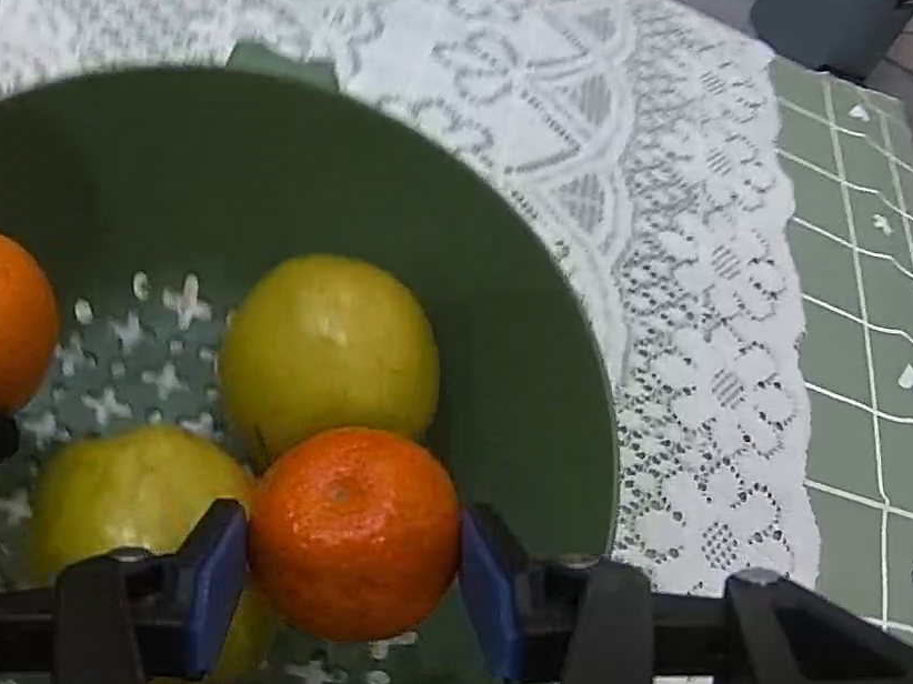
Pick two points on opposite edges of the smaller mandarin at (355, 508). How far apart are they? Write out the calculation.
Real size ≈ 3.9 cm
Edges: (355, 426), (355, 641)
Apparent size = 641 − 426 = 215 px
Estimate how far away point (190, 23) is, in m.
0.356
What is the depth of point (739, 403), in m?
0.297
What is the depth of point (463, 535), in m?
0.135
